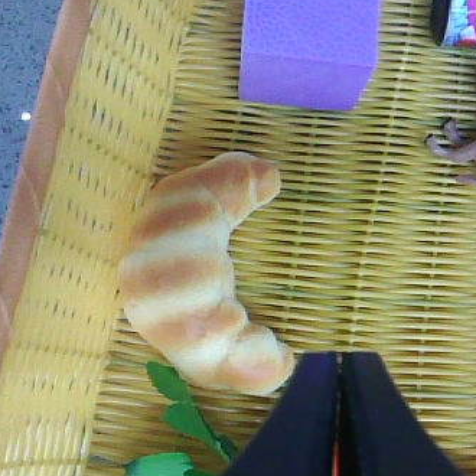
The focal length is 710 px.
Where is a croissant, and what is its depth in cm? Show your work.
Position in the image: (181, 305)
Opposite edges: (194, 168), (211, 386)
Apparent size = √((211 - 194)² + (386 - 168)²) = 219 px
Physical size ≈ 9.8 cm
Depth = focal length × physical size / apparent size = 710 × 9.8 / 219 = 31.8 cm
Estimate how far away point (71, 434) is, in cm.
29.6
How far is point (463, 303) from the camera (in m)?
0.35
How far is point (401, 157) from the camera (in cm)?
36.4
